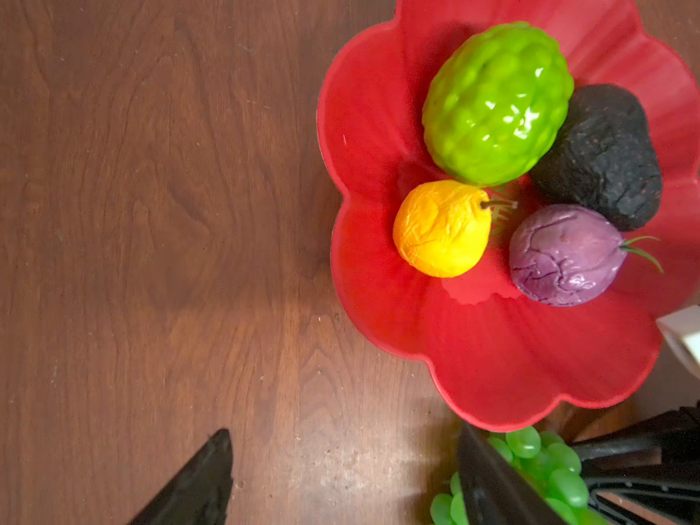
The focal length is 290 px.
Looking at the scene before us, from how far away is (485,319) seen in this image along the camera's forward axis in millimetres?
196

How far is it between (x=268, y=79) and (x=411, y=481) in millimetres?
274

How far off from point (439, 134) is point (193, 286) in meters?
0.17

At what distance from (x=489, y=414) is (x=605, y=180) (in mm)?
143

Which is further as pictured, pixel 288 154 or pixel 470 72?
pixel 288 154

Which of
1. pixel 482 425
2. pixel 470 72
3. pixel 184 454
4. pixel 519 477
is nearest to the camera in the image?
pixel 519 477

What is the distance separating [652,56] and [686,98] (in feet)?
0.11

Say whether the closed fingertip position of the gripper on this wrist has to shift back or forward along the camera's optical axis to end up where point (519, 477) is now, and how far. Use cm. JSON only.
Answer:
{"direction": "back", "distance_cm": 2.4}

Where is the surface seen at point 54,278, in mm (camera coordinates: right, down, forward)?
(-181, 9, 178)

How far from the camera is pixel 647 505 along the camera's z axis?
154mm

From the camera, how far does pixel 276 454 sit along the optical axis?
18.7 cm

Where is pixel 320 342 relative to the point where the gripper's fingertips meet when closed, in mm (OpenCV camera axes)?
(-18, -3, 102)

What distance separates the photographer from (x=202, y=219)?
7.55 inches

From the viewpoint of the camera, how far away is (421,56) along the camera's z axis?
19.0cm

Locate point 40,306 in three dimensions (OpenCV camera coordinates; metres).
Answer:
(-0.188, 0.025, 0.176)

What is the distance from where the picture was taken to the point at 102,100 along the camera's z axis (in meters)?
0.19

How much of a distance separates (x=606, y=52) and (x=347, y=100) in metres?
0.18

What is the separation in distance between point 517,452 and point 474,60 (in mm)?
212

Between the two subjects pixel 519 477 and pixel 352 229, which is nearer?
pixel 519 477

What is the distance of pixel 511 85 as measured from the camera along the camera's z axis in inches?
6.13

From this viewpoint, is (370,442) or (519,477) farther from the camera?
(370,442)

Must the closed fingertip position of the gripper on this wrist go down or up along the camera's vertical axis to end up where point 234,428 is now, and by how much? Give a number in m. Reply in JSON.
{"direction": "down", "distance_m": 0.046}

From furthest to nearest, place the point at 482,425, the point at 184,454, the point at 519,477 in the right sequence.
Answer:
the point at 184,454 → the point at 482,425 → the point at 519,477

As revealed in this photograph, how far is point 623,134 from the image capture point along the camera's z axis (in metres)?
0.17

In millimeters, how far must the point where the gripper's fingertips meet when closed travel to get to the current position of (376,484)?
133

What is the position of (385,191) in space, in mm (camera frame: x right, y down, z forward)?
(23, -44, 198)

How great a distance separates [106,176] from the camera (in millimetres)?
186
